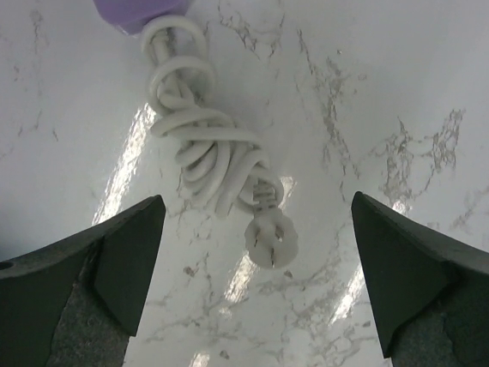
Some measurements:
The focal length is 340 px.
Question: After rotating the image 180 degrees, would the lilac socket be shown higher than the plug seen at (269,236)?
Answer: No

Question: To shift the view from the lilac socket toward the plug, should the camera pan left or right?
Answer: Right

Question: If the lilac socket and the plug were packed into a tray keeping their left-to-right order from the photo, which end would the plug go in, left or right?
Answer: Right

Question: Counting pixel rows from the top of the image, which of the plug or the lilac socket has the higher row index?
Answer: The plug

